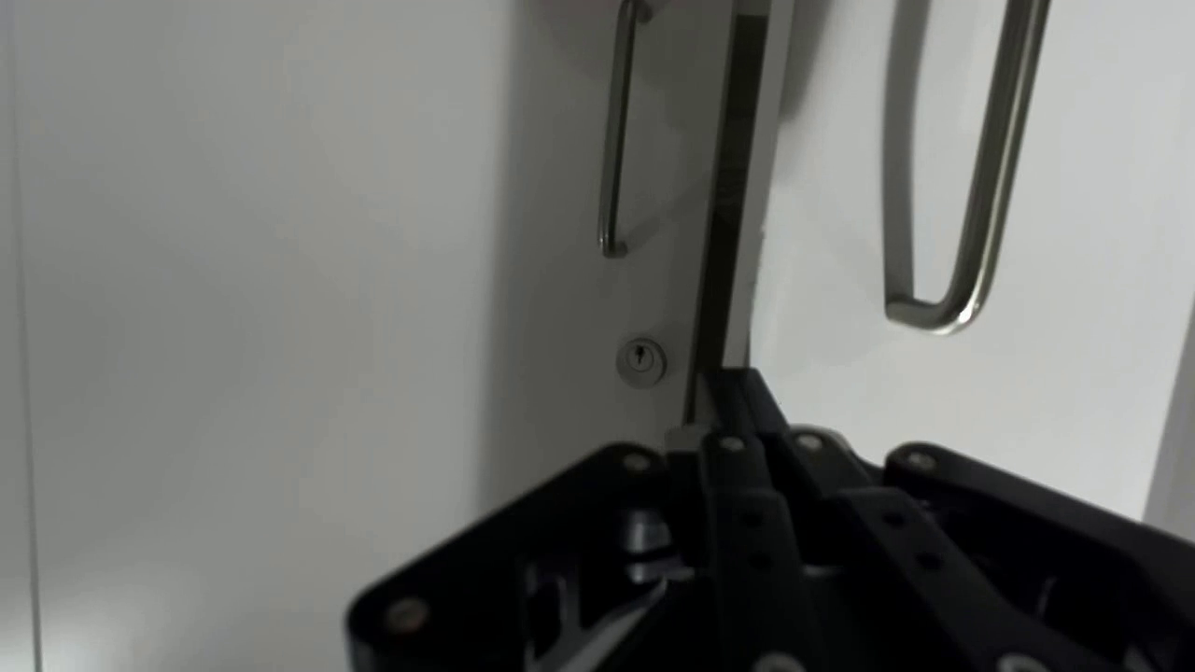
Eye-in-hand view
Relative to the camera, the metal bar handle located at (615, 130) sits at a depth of 29.7cm.
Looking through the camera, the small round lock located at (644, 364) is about 32.4cm away.
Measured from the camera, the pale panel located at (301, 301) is 36.1cm away.
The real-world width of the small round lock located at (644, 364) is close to 2.4cm.
